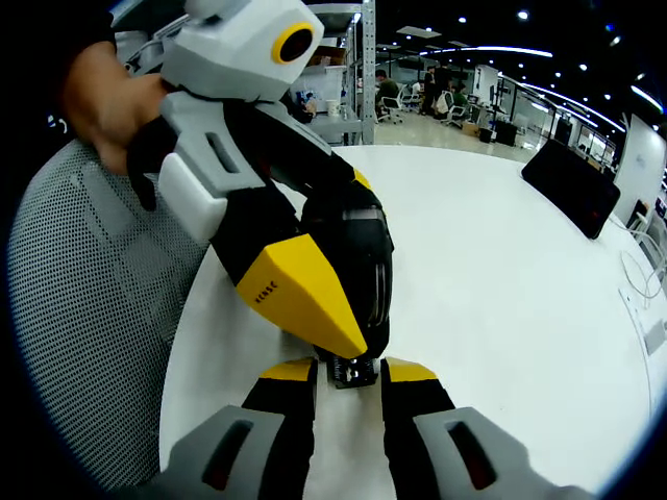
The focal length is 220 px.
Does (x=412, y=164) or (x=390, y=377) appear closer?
(x=390, y=377)

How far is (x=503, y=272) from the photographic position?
17.6 centimetres

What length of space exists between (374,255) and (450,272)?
11.9 cm

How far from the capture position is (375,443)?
0.092m

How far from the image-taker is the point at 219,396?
110 millimetres

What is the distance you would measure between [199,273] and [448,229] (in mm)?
265

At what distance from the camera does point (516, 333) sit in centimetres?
13.0

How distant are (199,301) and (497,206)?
0.381 meters

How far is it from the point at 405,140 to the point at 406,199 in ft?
10.064

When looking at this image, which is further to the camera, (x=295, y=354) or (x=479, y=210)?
(x=479, y=210)

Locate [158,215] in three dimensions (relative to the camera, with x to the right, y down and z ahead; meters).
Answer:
(-0.186, -0.041, 0.165)

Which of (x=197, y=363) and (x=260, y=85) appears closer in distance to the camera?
(x=260, y=85)

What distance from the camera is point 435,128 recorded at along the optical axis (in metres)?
3.418

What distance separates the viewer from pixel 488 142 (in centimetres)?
312.8

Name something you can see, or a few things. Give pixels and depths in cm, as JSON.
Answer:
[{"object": "small metal end hook", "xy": [354, 373], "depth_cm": 11.5}]

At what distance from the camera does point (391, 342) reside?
140mm

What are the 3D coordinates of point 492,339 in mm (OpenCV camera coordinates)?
(114, 63, 131)

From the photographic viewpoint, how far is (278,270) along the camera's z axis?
0.061m
